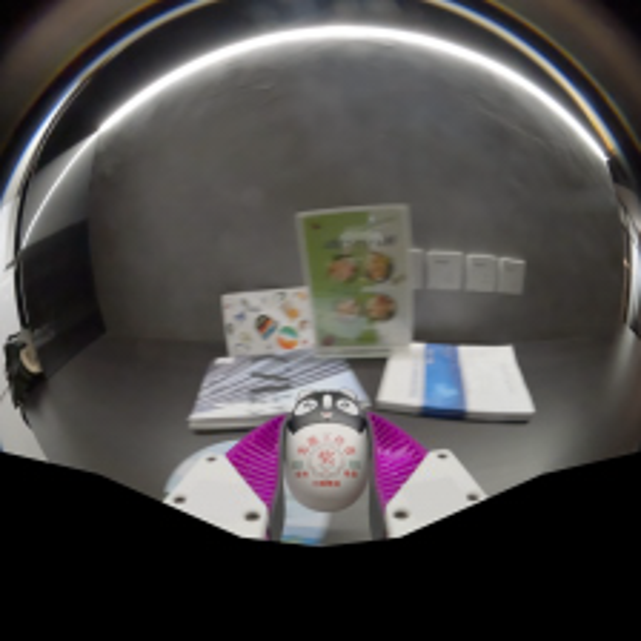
### For the surface at (221, 319) and the surface at (313, 356), which is farther from the camera? Reply in plain English.
The more distant is the surface at (221, 319).

### i need the depth for the surface at (496, 430)
Reply in plain English.
About 301 millimeters from the camera.

### I'd like the distance from the camera to the surface at (516, 244). Reply in plain English.
Roughly 466 millimeters from the viewpoint.

### If I'm looking through this camera, how far away is the surface at (336, 339)? Reply in plain English.
About 540 millimeters from the camera.

### Is the surface at (413, 356) further away from the camera than the surface at (250, 350)? (yes/no)
no

